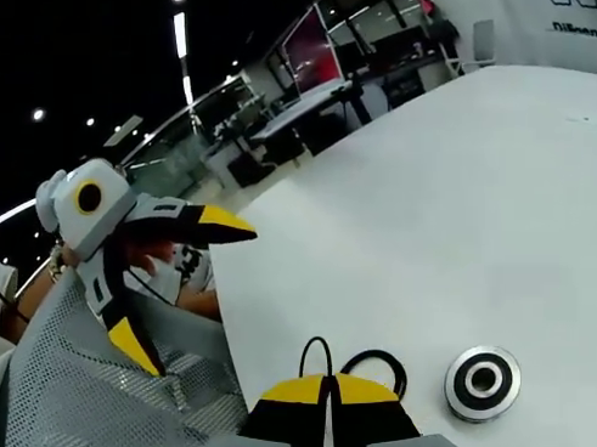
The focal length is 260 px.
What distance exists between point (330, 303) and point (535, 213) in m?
0.203

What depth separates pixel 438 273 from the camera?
172 millimetres

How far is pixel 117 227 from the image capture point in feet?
0.630

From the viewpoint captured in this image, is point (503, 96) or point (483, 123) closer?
point (483, 123)

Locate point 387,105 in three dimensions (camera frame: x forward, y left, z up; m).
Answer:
(1.847, -0.686, 0.981)

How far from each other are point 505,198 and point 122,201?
0.351 meters

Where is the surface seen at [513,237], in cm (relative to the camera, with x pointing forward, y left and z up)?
(15.2, -16.9, -0.7)

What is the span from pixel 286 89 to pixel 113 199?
17.063ft

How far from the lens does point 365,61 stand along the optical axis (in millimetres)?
2203

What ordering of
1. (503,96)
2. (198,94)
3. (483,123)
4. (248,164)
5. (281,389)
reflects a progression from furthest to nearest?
(198,94), (248,164), (503,96), (483,123), (281,389)

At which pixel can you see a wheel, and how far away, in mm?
[483,384], 83 mm

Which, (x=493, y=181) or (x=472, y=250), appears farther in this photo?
(x=493, y=181)

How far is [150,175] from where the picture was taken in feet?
14.869

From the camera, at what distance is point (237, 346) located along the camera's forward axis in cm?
22.4

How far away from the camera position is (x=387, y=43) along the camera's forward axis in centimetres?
228.9

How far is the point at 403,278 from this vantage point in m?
0.188

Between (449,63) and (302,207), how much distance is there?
7.642 ft

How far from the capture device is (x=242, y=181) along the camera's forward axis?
141.47 inches
